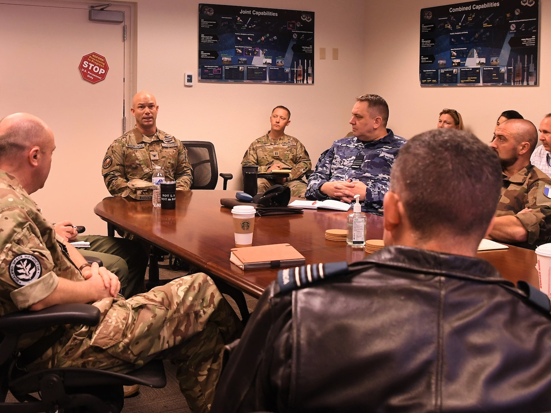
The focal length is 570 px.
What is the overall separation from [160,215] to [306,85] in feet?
13.6

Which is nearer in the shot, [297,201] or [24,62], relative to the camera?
[297,201]

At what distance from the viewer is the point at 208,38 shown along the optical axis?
623 cm

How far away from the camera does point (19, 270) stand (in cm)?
166

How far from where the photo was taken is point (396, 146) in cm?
388

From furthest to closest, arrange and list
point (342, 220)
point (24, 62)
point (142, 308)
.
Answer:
point (24, 62)
point (342, 220)
point (142, 308)

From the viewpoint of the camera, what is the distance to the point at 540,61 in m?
5.23

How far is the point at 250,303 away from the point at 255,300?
0.06 meters

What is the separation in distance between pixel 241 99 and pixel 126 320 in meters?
4.96

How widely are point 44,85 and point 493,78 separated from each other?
14.6 ft

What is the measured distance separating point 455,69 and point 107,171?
375cm

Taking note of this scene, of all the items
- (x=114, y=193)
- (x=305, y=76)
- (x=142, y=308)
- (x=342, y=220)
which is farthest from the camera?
(x=305, y=76)

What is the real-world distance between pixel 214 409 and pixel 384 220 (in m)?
0.46

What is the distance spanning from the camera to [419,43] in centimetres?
634

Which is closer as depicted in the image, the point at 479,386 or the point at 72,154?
the point at 479,386

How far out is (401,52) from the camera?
21.6ft

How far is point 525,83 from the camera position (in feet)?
17.5

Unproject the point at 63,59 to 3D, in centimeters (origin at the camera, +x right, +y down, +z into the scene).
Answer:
(-215, -150, 576)

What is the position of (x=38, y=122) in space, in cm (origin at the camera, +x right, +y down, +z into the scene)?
(-85, -30, 204)

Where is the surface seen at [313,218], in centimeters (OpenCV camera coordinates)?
(20, 6, 299)

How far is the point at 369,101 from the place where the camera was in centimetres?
389

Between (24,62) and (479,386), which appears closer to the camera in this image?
(479,386)

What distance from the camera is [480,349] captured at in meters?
0.88
